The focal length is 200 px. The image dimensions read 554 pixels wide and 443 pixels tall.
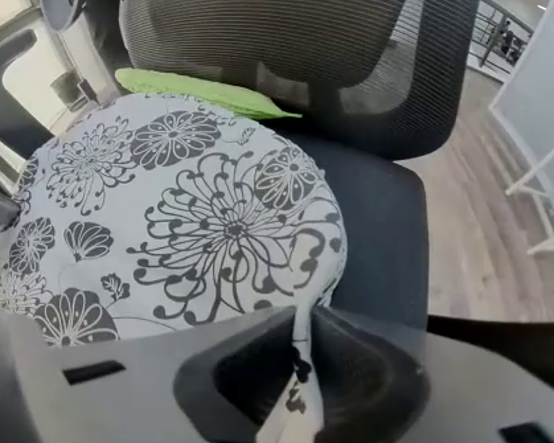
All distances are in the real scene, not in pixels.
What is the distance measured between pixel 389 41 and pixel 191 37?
0.242 m

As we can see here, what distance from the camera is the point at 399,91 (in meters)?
0.147

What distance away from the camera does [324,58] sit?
0.162 m

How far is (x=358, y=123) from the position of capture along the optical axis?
195 millimetres

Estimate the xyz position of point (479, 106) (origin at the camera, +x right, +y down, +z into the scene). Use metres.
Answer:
(1.628, -0.940, 0.990)

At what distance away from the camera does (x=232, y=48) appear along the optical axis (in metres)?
0.196

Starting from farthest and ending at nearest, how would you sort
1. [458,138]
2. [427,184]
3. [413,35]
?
[458,138] → [427,184] → [413,35]

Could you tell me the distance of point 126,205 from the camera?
16.1 cm

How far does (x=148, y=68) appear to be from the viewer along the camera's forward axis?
252 millimetres

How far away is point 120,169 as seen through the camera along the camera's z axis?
173 millimetres

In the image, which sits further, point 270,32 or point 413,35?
point 270,32

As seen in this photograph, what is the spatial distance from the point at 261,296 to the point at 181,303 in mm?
57

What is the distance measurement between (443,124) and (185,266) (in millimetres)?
264

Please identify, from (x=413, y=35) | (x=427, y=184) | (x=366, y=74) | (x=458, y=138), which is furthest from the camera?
(x=458, y=138)

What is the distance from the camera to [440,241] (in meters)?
0.582

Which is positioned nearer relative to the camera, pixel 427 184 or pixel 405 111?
pixel 405 111

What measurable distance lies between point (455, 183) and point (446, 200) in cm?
14.3

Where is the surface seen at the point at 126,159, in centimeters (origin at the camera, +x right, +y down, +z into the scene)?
(-15.2, -5.9, 17.5)

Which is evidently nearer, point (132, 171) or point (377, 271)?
point (377, 271)

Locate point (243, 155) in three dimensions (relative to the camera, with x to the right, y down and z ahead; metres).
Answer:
(-0.030, -0.057, 0.170)

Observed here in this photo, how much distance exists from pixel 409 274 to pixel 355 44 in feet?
0.682

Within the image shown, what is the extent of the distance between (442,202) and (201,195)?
0.882 m

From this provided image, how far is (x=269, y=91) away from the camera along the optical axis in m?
0.225
